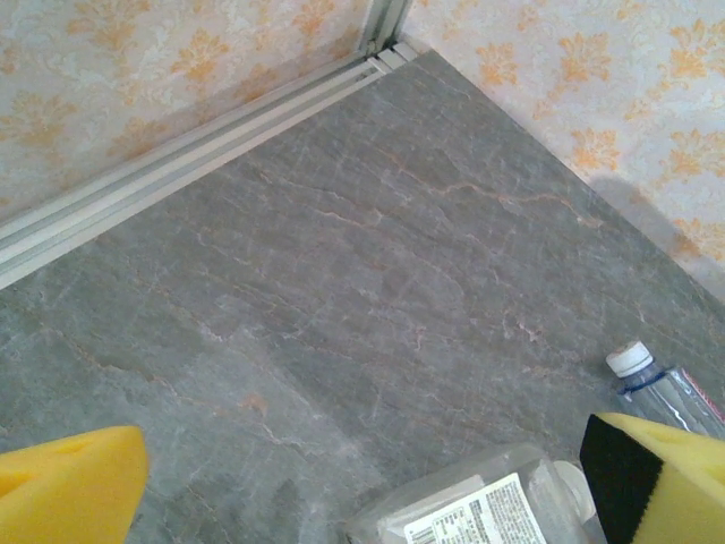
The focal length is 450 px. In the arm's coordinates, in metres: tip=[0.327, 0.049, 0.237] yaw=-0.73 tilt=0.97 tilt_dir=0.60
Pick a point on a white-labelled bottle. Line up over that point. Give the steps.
White-labelled bottle: at (476, 511)
Spot straight below the gripper: (255, 481)
Offset right in the image ≈ 0.127 m
Offset up in the image ≈ -0.018 m
Image right, in the arm's axes = (cos(yaw), sin(yaw)) = (cos(-0.73), sin(-0.73)) = (0.745, -0.667)
Image up, in the arm's axes = (-sin(yaw), cos(yaw)) = (0.667, 0.745)
Move = offset right * image right + offset up * image up = 0.127 * (0.745, -0.667) + (-0.018) * (0.667, 0.745) = (0.083, -0.098) m
Target = tip + move = (0.327, 0.049) + (0.083, -0.098) = (0.410, -0.049) m
Distance to move = sqrt(0.083^2 + (-0.098)^2) = 0.128 m
Lined up to begin with (within 0.02 m)? 0.128 >= 0.02, so no
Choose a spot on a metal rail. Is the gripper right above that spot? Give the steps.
Metal rail: at (182, 159)
Spot straight below the gripper: (255, 481)
Offset right in the image ≈ -0.088 m
Offset up in the image ≈ 0.256 m
Image right, in the arm's axes = (cos(yaw), sin(yaw)) = (cos(-0.73), sin(-0.73)) = (0.745, -0.667)
Image up, in the arm's axes = (-sin(yaw), cos(yaw)) = (0.667, 0.745)
Move = offset right * image right + offset up * image up = -0.088 * (0.745, -0.667) + 0.256 * (0.667, 0.745) = (0.105, 0.249) m
Target = tip + move = (0.327, 0.049) + (0.105, 0.249) = (0.432, 0.298) m
Distance to move = sqrt(0.105^2 + 0.249^2) = 0.270 m
Lined up (within 0.02 m)? 0.270 >= 0.02, so no
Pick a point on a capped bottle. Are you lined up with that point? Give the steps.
Capped bottle: at (651, 380)
Spot straight below the gripper: (255, 481)
Offset right in the image ≈ 0.300 m
Offset up in the image ≈ 0.074 m
Image right, in the arm's axes = (cos(yaw), sin(yaw)) = (cos(-0.73), sin(-0.73)) = (0.745, -0.667)
Image up, in the arm's axes = (-sin(yaw), cos(yaw)) = (0.667, 0.745)
Move = offset right * image right + offset up * image up = 0.300 * (0.745, -0.667) + 0.074 * (0.667, 0.745) = (0.273, -0.145) m
Target = tip + move = (0.327, 0.049) + (0.273, -0.145) = (0.600, -0.096) m
Distance to move = sqrt(0.273^2 + (-0.145)^2) = 0.309 m
Lined up (within 0.02 m)? 0.309 >= 0.02, so no
